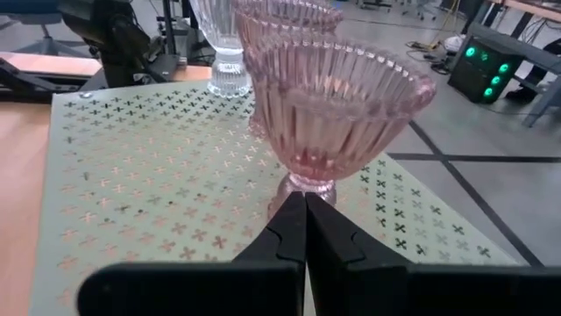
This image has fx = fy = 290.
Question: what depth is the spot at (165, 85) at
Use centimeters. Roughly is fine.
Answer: 26 cm.

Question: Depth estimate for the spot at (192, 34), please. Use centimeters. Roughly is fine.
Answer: 268 cm.

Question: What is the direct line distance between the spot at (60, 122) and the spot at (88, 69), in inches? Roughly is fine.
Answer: 16 in.

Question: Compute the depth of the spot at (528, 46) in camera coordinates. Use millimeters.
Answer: 2503 mm.

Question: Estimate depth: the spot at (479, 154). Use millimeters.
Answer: 2031 mm.

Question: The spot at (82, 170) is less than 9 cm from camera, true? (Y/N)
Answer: N.

